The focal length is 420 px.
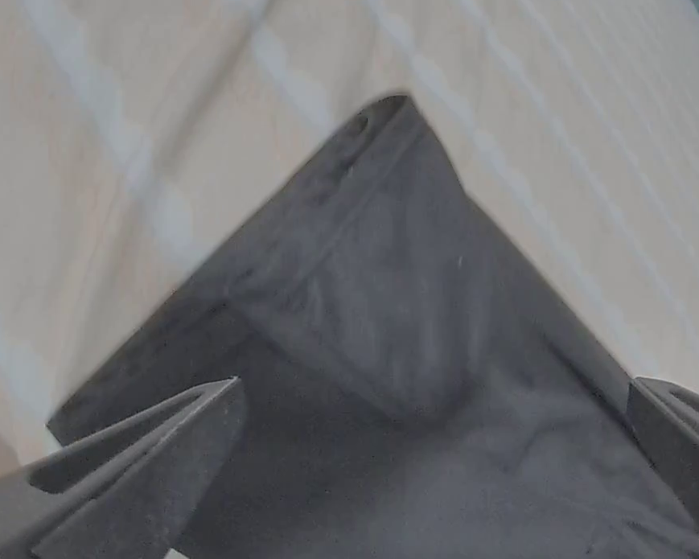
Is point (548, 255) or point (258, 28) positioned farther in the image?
point (548, 255)

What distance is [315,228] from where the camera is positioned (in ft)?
0.51

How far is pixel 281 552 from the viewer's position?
14.2cm

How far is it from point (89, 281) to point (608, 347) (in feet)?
0.91

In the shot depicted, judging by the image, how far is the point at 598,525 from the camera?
20.1 centimetres

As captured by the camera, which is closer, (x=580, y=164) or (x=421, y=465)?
(x=421, y=465)

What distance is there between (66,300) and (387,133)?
0.14 m

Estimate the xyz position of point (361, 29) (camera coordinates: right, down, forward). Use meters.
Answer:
(0.002, -0.127, 0.190)

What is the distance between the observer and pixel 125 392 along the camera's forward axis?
125 mm

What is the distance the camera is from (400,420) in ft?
0.53

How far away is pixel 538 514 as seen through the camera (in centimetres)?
18.4

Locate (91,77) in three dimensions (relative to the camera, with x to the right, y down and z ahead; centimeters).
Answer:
(-9.9, -6.8, 13.3)

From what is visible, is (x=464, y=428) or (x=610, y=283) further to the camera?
(x=610, y=283)

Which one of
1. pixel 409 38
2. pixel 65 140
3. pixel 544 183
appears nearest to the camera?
pixel 65 140

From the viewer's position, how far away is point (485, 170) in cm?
21.4

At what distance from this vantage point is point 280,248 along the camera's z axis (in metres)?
0.15

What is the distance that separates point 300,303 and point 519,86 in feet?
0.68

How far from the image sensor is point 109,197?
13.5 cm

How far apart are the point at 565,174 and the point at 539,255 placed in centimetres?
7.2

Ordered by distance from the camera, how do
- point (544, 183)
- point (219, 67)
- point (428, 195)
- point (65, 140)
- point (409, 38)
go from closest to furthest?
point (65, 140) → point (219, 67) → point (428, 195) → point (409, 38) → point (544, 183)

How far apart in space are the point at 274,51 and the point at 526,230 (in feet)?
0.53

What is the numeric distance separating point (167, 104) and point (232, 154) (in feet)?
0.10

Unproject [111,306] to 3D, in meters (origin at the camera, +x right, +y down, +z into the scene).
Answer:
(-0.078, 0.011, 0.133)
